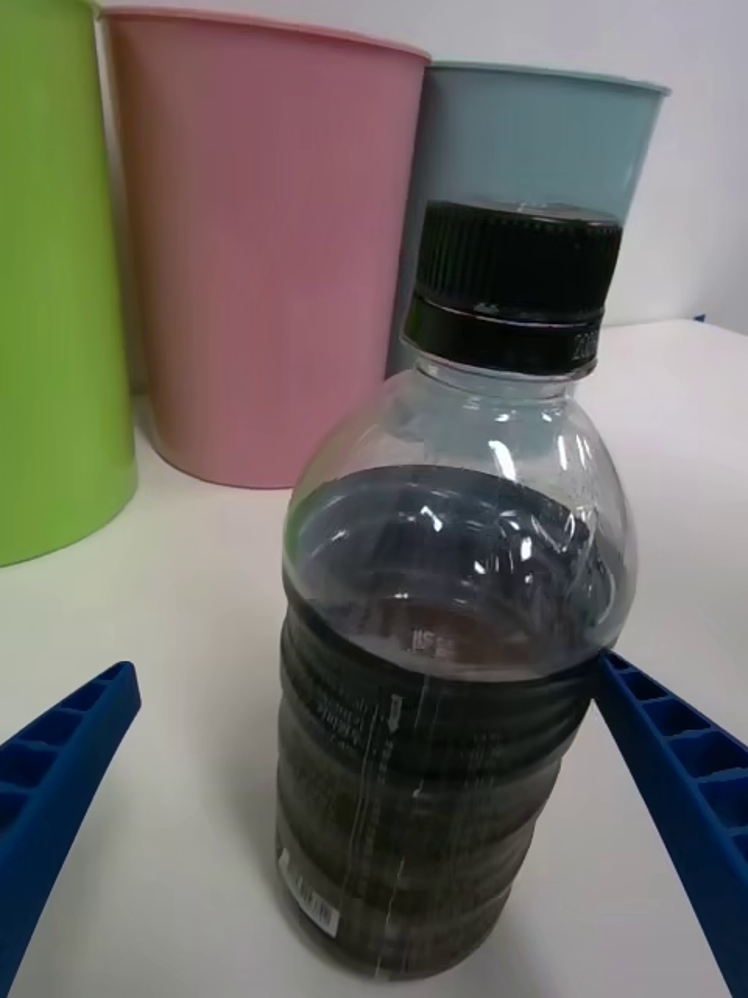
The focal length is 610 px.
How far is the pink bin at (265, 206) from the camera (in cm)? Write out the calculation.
True size ≈ 21.9 cm
Edge pixels: (205, 477), (267, 23)
Size in pixels = √((267 - 205)² + (477 - 23)²) = 458 px
Depth = focal length × true size / size in pixels = 610 × 21.9 / 458 = 29.2 cm
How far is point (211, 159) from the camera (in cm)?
26.6
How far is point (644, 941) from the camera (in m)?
0.172
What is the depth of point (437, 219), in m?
0.088
